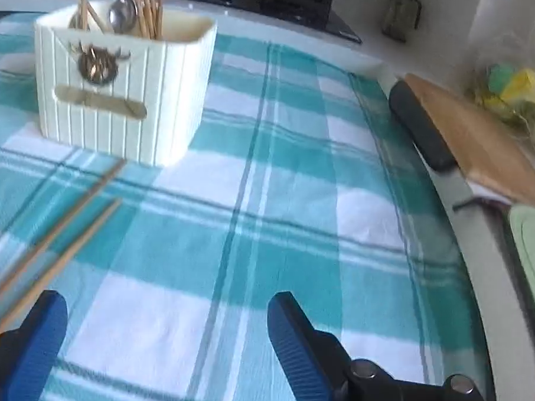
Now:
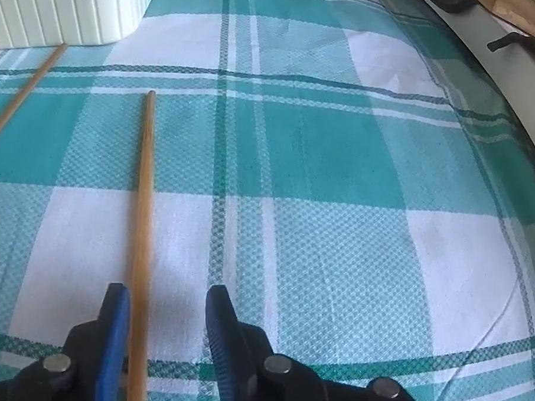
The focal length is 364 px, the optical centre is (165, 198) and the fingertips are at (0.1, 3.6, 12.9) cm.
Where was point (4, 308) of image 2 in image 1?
[64, 344]
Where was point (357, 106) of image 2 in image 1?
[328, 251]
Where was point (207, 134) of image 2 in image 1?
[216, 257]
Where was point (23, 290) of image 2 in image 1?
[79, 335]
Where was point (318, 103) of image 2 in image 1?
[299, 246]
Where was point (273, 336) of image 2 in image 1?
[231, 392]
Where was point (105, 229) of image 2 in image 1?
[139, 307]
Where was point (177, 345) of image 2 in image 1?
[173, 386]
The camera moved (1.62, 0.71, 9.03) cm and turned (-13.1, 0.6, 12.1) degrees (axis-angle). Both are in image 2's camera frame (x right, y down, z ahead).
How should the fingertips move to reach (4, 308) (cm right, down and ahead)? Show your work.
Same point in image 1: (64, 344)
Lens distortion: too large to triangulate
Estimated depth ≈ 13.6 cm
Right of the camera ≈ -6.7 cm
Down from the camera ≈ 4.6 cm
From the fingertips = (right, down, depth) − fingertips = (-6.7, 4.6, 13.6) − (0.1, 3.6, 12.9) = (-6.8, 1.0, 0.7) cm
If I closed now, would that point be between the fingertips? no
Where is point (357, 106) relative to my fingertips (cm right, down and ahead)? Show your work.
Same point in image 1: (328, 251)
Lens distortion: too large to triangulate
Estimated depth ≈ 20.0 cm
Right of the camera ≈ 12.0 cm
Down from the camera ≈ -5.8 cm
From the fingertips = (right, down, depth) − fingertips = (12.0, -5.8, 20.0) − (0.1, 3.6, 12.9) = (11.9, -9.4, 7.1) cm
If I closed now, would that point be between the fingertips? no
